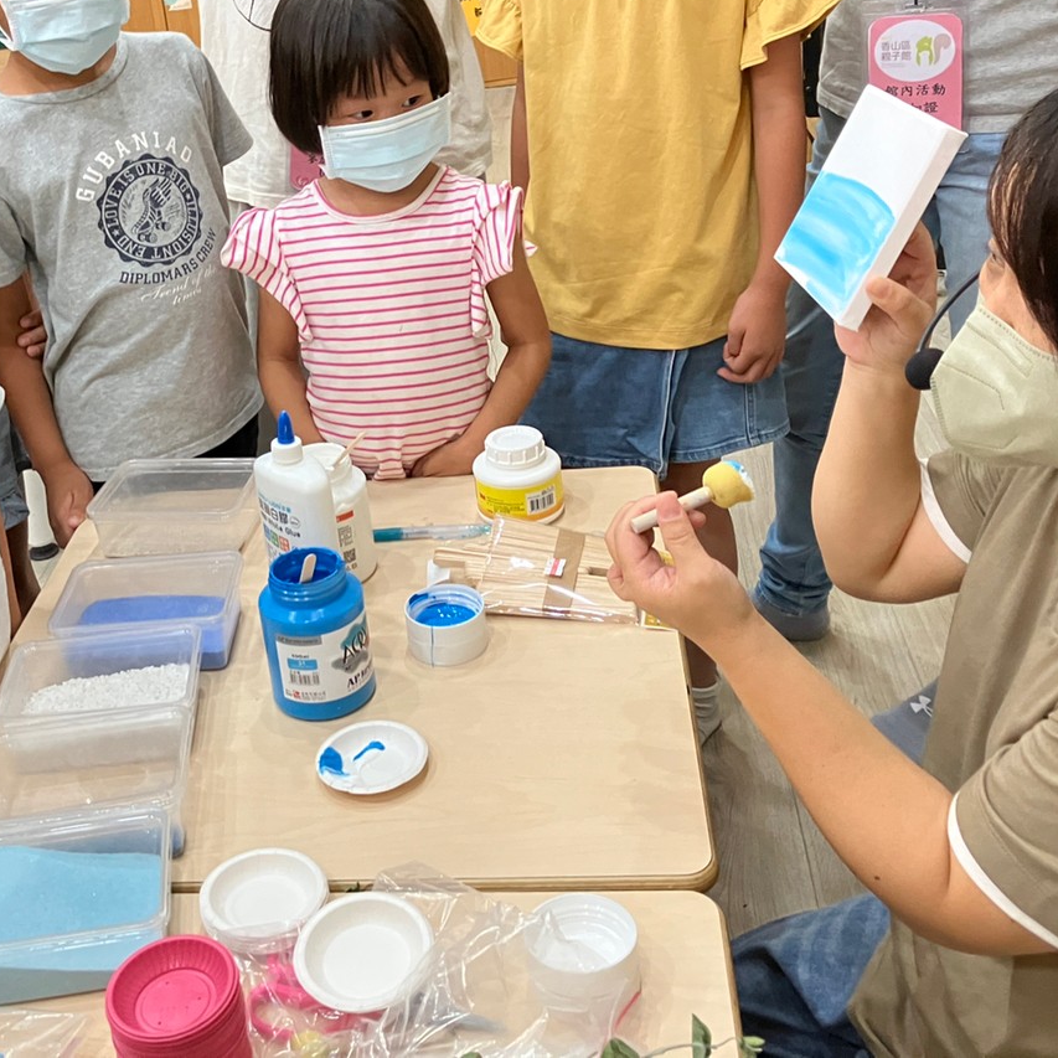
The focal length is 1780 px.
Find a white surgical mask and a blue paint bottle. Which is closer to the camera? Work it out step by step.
White surgical mask: at (1011, 401), depth ≈ 96.3 cm
Blue paint bottle: at (315, 635), depth ≈ 114.1 cm
Comparison: 96.3 < 114.1
Answer: white surgical mask
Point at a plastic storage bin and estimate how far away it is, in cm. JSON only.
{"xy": [48, 904], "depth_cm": 103.2}
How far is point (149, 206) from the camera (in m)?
1.589
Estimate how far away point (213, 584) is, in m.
1.340
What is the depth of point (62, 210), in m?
1.565
